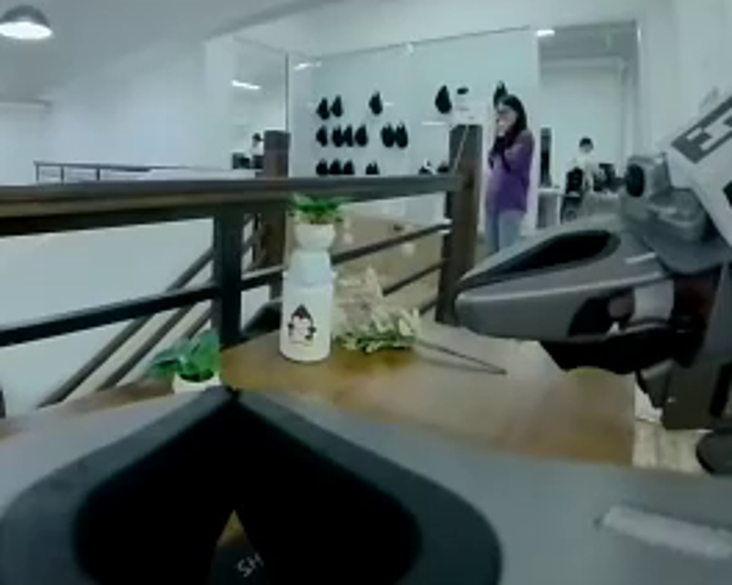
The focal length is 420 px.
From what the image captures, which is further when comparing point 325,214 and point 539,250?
point 325,214

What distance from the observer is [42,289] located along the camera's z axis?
1.560 m

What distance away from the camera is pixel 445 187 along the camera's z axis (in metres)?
1.848

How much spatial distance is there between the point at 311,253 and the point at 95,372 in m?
1.900

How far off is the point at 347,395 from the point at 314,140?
14.694ft

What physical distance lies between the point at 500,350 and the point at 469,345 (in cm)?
5.6

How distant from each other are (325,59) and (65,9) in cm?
302.9

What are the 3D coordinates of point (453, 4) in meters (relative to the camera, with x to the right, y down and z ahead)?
(1.003, -2.669, 3.535)

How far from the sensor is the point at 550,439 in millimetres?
560

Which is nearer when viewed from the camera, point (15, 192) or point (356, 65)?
point (15, 192)

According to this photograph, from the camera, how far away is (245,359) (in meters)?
0.675

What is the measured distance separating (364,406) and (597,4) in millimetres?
4130

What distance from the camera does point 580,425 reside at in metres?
0.592

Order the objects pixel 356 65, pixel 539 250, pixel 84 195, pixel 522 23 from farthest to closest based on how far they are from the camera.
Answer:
pixel 356 65 → pixel 522 23 → pixel 84 195 → pixel 539 250

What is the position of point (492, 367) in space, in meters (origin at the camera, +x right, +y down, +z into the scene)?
(0.213, 0.128, 0.747)

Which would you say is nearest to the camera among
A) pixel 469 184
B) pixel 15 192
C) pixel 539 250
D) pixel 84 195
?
pixel 539 250

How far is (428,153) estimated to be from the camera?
164.86 inches

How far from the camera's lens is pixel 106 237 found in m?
1.770

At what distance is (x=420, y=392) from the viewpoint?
25.75 inches

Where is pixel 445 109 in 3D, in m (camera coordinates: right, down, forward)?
(0.852, -1.758, 4.003)

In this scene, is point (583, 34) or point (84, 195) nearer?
point (84, 195)

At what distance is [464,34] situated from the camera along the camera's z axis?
3683 millimetres

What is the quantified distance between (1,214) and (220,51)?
142.24 inches
